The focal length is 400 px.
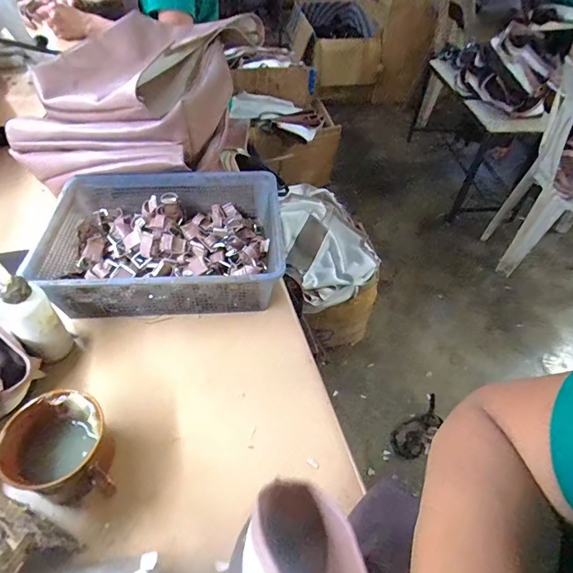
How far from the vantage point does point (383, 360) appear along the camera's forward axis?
1375 millimetres

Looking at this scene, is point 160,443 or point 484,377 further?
point 484,377

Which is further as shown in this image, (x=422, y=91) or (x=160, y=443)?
(x=422, y=91)

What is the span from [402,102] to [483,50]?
860 mm

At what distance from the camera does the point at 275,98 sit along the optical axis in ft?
6.72

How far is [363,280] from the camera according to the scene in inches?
44.59

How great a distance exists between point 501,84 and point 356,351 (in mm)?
1265

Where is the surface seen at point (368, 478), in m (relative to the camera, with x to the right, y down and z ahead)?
(0.229, 0.538, 1.126)

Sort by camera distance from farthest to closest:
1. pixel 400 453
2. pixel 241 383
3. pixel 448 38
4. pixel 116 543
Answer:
pixel 448 38
pixel 400 453
pixel 241 383
pixel 116 543

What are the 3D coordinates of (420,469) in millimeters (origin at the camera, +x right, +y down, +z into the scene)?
(387, 526, 1159)

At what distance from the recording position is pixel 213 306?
20.69 inches

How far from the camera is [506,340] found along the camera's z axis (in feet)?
4.90

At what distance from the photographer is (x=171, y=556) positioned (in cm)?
35.3

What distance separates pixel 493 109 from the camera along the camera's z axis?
167.0 cm

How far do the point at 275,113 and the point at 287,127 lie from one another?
383 mm

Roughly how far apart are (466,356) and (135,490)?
129.8 centimetres

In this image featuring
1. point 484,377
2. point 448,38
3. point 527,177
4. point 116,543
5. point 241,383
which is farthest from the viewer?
point 448,38

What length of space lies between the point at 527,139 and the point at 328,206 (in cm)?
122.3

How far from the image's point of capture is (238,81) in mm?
2009

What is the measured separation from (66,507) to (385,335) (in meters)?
1.18

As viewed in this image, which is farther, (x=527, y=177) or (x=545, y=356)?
(x=527, y=177)

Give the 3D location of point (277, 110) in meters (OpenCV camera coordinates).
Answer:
(-0.048, -0.904, 2.054)

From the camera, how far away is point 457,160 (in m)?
2.25
